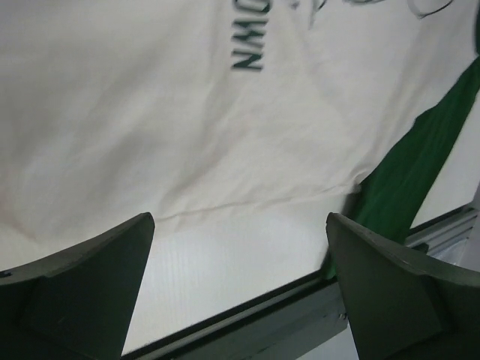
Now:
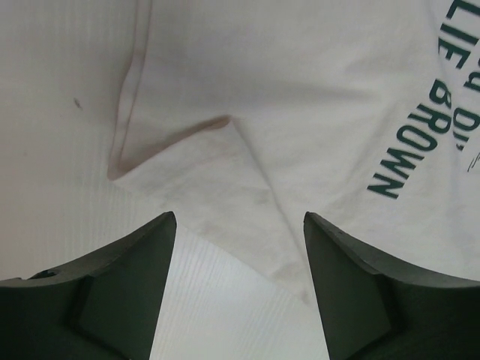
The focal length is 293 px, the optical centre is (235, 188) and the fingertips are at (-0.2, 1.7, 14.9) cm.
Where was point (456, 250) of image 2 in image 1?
[331, 106]
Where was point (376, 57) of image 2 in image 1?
out of view
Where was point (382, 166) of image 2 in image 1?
[235, 42]
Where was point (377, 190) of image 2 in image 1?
[241, 67]
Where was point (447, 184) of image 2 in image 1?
[298, 44]
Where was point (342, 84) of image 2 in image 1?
out of view
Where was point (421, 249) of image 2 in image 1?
[304, 114]
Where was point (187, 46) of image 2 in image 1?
out of view
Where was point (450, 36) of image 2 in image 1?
out of view
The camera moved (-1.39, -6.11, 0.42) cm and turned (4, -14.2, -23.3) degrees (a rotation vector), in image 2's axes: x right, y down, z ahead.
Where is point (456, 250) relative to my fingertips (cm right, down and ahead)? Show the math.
In image 1: (331, 106)
Lens distortion: small
Without the rotation = (331, 106) rotated by (-4, 14.2, 23.3) degrees = (442, 183)
Disparity in y = 183 - 250 = -67 px
Pixels from centre = 183 - 188 = -5 px
Depth = (focal length * move down - pixels from centre * move ahead) / disparity = (293 * (-6.11) - (-5) * 0.42) / (-67) = (-1790.23 - (-2.1)) / (-67) = -1788.13 / (-67) = 26.7 cm
Right of the camera ~ 20.9 cm
Down from the camera ~ 5.8 cm
Offset = (right, down, depth) - fingertips = (20.9, 5.8, 26.7) - (-0.2, 1.7, 14.9) = (21.1, 4.1, 11.8) cm
Would closing now pinch that exact spot? no
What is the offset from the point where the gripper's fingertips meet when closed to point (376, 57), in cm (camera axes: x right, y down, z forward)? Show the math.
In image 1: out of view, so can't triangulate
Depth ~ 18.0 cm
Right of the camera ~ 8.9 cm
Down from the camera ~ -8.3 cm
Offset = (right, down, depth) - fingertips = (8.9, -8.3, 18.0) - (-0.2, 1.7, 14.9) = (9.1, -10.0, 3.1) cm
Would closing now pinch that exact spot? no
